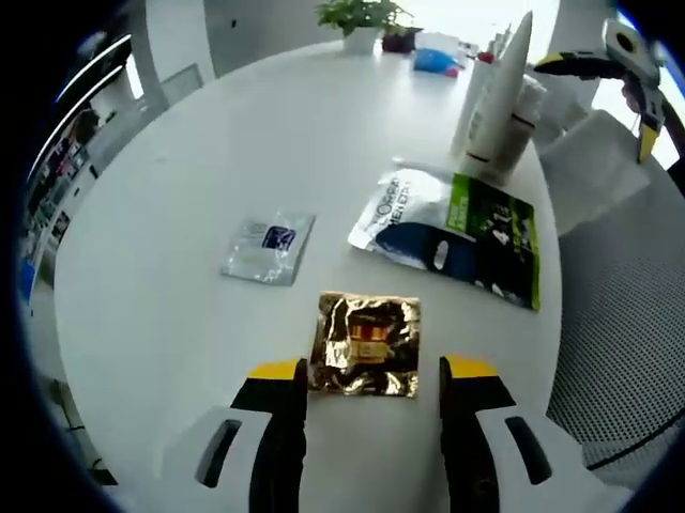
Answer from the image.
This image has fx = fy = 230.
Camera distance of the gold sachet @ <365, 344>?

0.127 meters

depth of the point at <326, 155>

0.213 meters

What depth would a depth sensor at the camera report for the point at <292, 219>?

0.171 meters

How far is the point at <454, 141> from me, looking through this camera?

0.221 meters

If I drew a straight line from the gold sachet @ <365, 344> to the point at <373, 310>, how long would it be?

0.022 meters

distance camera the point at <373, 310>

0.137 meters

